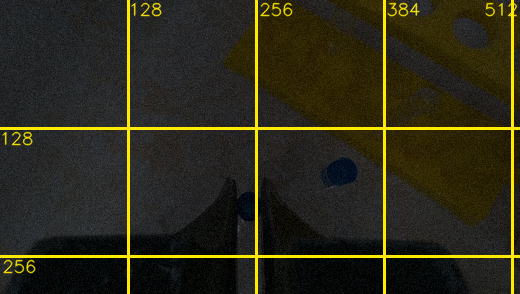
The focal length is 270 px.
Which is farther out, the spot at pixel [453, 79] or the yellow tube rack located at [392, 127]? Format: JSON {"answer": "spot at pixel [453, 79]"}
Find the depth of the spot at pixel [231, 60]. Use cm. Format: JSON {"answer_cm": 21.8}
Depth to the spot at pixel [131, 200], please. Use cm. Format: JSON {"answer_cm": 21.4}
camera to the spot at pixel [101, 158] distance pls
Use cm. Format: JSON {"answer_cm": 22.1}
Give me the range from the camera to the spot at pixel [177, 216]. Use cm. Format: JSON {"answer_cm": 21.0}
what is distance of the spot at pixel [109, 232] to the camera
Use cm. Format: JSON {"answer_cm": 21.0}
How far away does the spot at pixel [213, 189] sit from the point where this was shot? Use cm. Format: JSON {"answer_cm": 21.3}
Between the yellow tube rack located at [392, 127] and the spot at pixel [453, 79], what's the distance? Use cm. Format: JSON {"answer_cm": 10.6}
